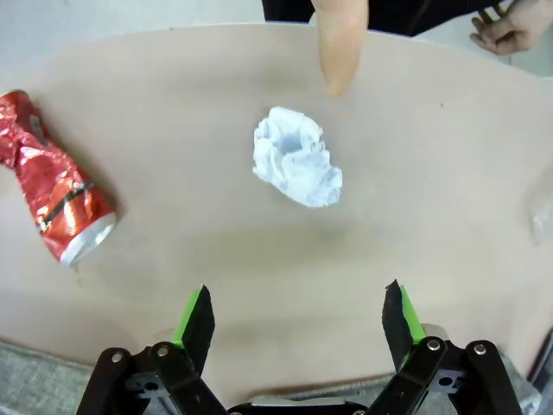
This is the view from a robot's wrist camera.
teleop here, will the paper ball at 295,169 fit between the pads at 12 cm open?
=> Yes.
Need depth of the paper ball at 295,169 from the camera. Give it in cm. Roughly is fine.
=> About 17 cm.
